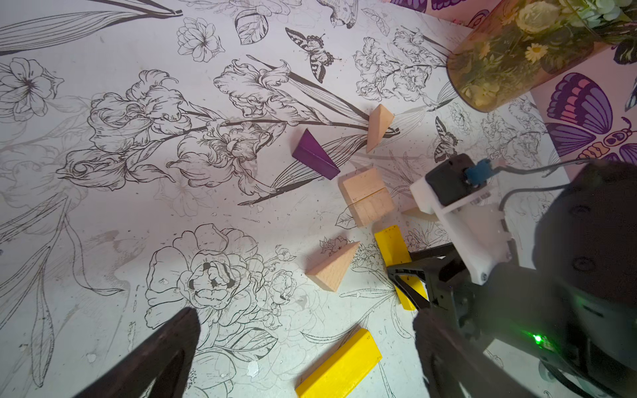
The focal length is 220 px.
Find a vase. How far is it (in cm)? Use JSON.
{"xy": [531, 39], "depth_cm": 34.5}
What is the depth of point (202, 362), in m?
0.198
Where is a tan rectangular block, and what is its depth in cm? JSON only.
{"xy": [368, 210], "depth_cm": 28.4}
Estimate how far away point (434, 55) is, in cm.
46.3
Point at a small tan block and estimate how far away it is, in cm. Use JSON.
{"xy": [326, 274], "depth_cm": 22.6}
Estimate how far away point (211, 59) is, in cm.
28.5
